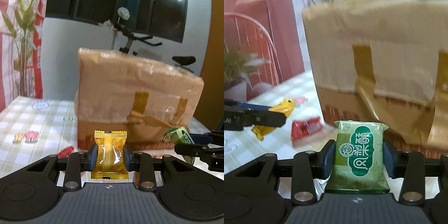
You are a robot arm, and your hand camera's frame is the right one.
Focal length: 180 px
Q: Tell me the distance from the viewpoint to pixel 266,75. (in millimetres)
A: 639 mm
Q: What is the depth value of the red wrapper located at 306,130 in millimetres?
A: 362 mm
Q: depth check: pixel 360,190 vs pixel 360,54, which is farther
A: Pixel 360,54
